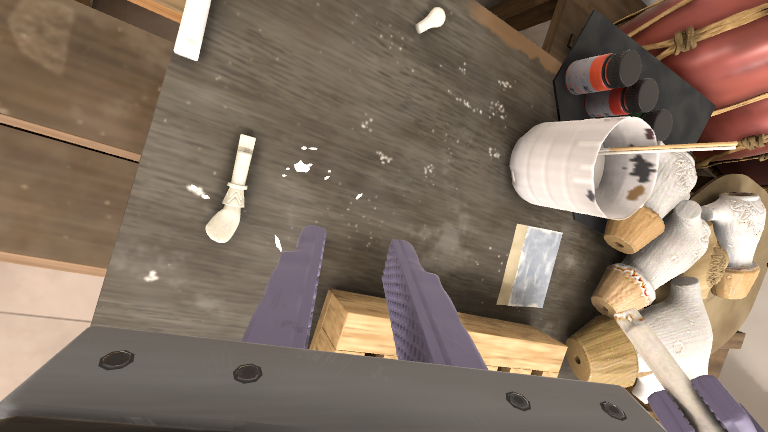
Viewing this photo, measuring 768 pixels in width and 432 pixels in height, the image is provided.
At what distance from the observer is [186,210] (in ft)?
0.868

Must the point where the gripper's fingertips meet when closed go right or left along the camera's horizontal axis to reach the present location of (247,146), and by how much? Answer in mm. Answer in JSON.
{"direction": "left", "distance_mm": 86}

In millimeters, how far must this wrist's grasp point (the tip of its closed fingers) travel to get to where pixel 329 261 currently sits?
140

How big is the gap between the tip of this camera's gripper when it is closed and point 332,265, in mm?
142

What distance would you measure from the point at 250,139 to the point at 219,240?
0.077 metres

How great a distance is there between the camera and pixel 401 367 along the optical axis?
0.236 ft

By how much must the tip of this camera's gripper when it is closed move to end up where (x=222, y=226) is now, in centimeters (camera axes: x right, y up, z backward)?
(-10.2, 1.2, -7.9)

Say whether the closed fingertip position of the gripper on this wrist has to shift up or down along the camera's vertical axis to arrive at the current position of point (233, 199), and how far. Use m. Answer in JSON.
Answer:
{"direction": "up", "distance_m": 0.032}

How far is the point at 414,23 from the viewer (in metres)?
0.312

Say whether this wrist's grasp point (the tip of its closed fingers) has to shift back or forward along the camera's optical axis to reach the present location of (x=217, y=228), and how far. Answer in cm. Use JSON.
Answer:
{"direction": "forward", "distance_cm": 7.7}

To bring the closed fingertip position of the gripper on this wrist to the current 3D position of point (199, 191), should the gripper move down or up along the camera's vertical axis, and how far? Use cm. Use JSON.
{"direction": "up", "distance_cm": 3.8}

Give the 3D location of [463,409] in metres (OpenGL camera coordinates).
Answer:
(0.014, -0.034, -0.065)

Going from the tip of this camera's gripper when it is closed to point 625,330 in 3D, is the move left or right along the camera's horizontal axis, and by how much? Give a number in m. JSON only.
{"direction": "right", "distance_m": 0.166}

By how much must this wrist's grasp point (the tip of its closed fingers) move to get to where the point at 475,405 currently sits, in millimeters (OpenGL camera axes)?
(31, -15, 118)

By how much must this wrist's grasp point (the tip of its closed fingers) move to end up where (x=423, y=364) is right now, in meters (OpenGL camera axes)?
(0.023, -0.011, 0.110)

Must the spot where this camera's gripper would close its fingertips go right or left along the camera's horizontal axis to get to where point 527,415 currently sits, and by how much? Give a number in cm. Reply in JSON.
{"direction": "right", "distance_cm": 4.1}

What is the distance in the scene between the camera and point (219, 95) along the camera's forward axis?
260 millimetres

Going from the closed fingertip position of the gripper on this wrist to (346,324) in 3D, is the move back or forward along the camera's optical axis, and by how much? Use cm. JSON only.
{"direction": "forward", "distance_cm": 9.4}
